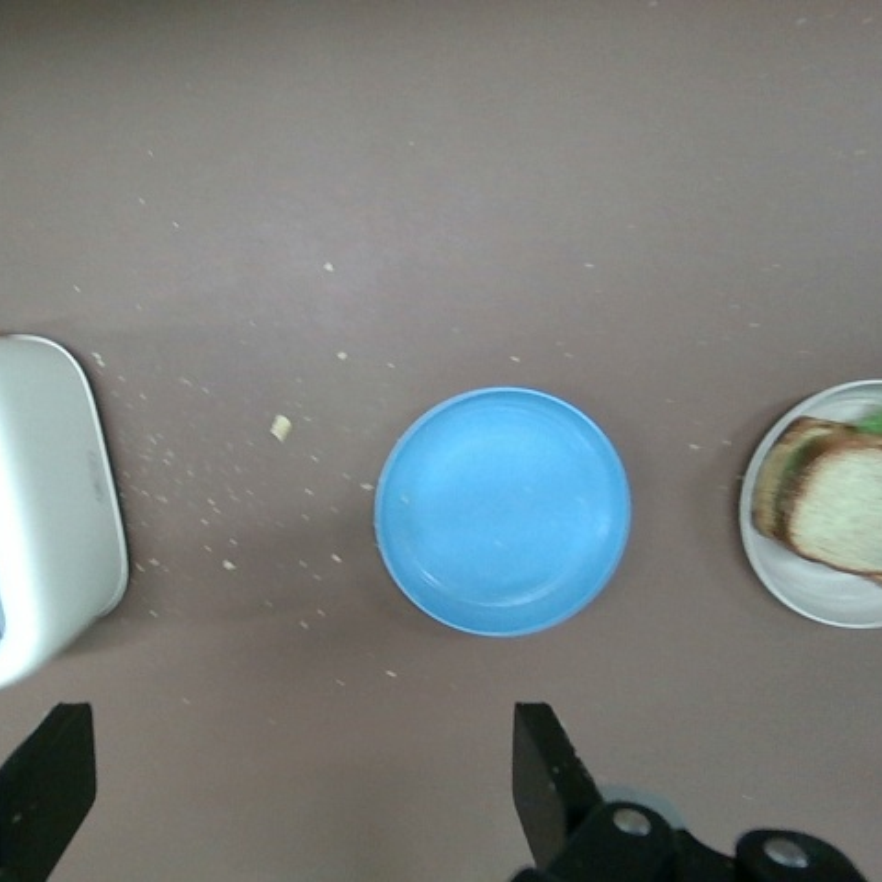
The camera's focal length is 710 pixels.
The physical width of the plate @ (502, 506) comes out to 20.0 centimetres.
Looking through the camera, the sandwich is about 52.9 centimetres away.
